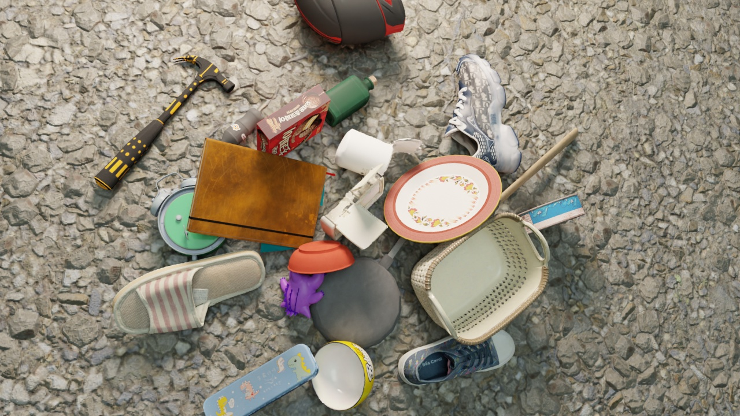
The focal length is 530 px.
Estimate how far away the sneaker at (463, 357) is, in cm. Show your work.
Opposite edges: (398, 369), (514, 343)
Actual size parallel to the image plane ≈ 22.3 cm
Apparent size = √((514 - 398)² + (369 - 343)²) = 119 px
Depth = focal length × actual size / apparent size = 530 × 22.3 / 119 = 99.3 cm
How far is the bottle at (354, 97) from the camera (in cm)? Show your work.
Opposite edges: (326, 116), (377, 81)
Actual size parallel to the image plane ≈ 12.6 cm
Apparent size = √((377 - 326)² + (116 - 81)²) = 62 px
Depth = focal length × actual size / apparent size = 530 × 12.6 / 62 = 107.7 cm
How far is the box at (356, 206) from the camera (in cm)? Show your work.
Opposite edges: (320, 225), (381, 166)
Actual size parallel to the image plane ≈ 15.4 cm
Apparent size = √((381 - 320)² + (225 - 166)²) = 85 px
Depth = focal length × actual size / apparent size = 530 × 15.4 / 85 = 96.0 cm
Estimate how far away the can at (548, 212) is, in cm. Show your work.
Opposite edges: (524, 219), (579, 200)
Actual size parallel to the image plane ≈ 11.9 cm
Apparent size = √((579 - 524)² + (219 - 200)²) = 58 px
Depth = focal length × actual size / apparent size = 530 × 11.9 / 58 = 108.7 cm
